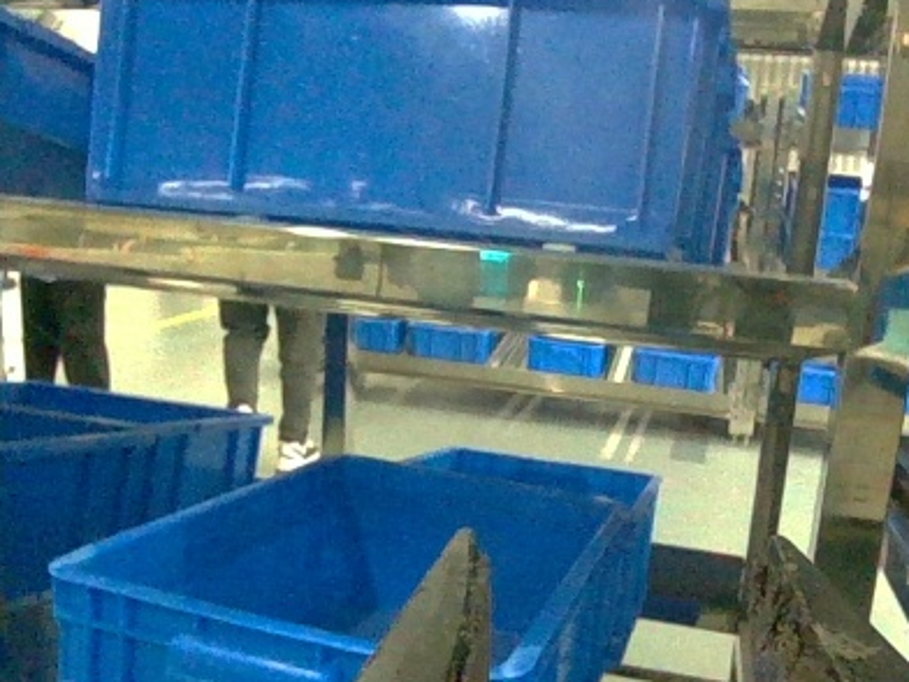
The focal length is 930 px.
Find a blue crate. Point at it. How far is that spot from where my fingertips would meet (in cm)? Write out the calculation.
Where the fingertips would meet: pixel (613, 569), depth ≈ 10.1 cm
Blue crate: pixel (571, 133), depth ≈ 62.2 cm
Forward = object depth - fingertip depth = 62.2 - 10.1 = 52.1 cm
Right of the fingertips ≈ 1.8 cm
Down from the fingertips ≈ -17.5 cm
Total distance = √(forward² + right² + down²) = √(52.1² + 1.8² + (-17.5)²) = 55.0 cm
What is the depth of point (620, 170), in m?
0.617
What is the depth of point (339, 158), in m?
0.660
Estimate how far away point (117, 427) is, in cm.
115.6
